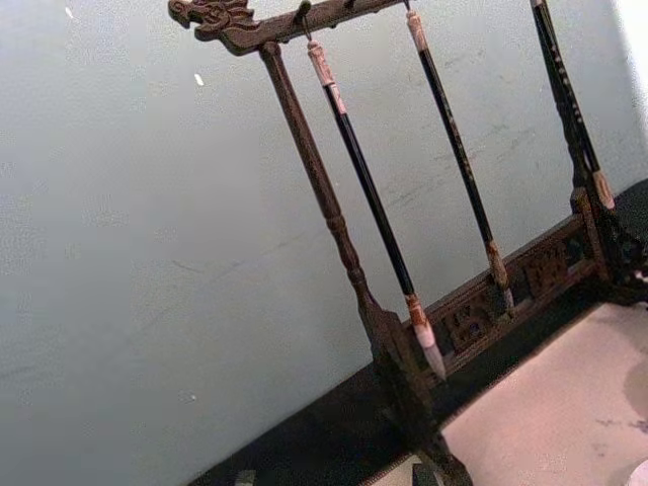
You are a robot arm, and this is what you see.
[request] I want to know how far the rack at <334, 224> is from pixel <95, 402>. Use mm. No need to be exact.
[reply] 305
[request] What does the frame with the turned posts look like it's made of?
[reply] Dark wood
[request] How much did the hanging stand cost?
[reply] I can't tell from the photo.
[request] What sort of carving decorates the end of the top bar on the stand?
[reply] An animal head, like a dragon's
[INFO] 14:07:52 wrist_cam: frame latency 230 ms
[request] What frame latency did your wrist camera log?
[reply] The log gives a frame latency of 230 ms.
